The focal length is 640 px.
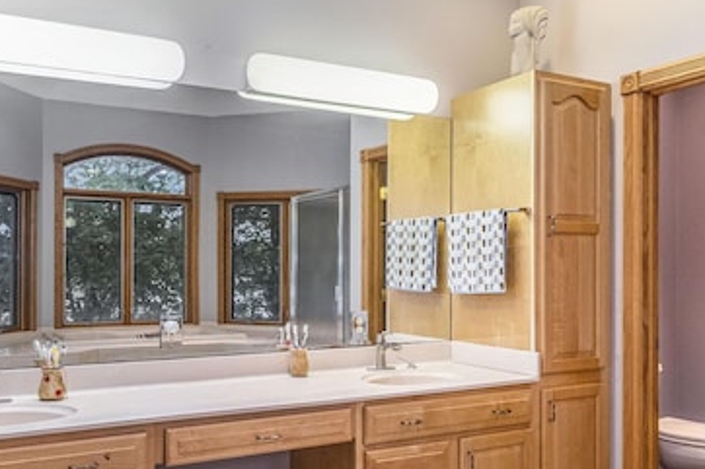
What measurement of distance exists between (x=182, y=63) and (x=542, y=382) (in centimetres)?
200

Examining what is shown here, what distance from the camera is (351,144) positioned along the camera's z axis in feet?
9.77

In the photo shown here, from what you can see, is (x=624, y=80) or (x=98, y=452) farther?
(x=624, y=80)

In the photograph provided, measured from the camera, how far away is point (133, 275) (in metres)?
2.41

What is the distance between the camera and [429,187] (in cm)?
321

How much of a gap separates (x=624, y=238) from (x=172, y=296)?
199cm

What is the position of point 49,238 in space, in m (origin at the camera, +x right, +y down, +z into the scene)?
(-1.12, 0.01, 2.26)

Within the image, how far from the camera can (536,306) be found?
2850 mm

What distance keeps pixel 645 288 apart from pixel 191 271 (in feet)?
6.41

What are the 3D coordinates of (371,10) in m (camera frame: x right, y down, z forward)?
(0.07, -1.02, 3.04)

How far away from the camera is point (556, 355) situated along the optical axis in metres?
2.88

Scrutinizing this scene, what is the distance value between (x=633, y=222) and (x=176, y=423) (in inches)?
83.9

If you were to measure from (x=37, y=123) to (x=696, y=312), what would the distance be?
12.3 feet

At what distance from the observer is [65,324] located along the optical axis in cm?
226

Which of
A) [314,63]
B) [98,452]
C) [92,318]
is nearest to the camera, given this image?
[98,452]

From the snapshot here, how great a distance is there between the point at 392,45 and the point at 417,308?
1.25 meters

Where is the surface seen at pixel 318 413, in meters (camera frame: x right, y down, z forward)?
(-0.12, 0.63, 2.23)

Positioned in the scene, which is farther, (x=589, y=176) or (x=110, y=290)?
(x=589, y=176)

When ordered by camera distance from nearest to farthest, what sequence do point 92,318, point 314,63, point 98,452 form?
point 98,452, point 92,318, point 314,63

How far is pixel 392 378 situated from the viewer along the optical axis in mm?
2824

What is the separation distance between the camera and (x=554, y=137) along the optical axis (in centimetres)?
292

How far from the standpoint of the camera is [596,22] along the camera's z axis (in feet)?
10.5

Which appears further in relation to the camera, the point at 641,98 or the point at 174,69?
the point at 641,98
